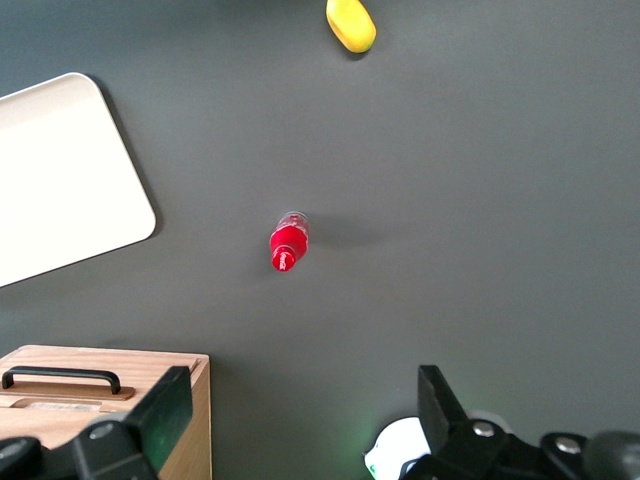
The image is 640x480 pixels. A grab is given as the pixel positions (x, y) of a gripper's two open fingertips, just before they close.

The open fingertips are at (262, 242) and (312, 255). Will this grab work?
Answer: Yes

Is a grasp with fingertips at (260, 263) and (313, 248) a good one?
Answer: Yes

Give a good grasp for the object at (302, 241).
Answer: [[266, 243], [308, 254]]

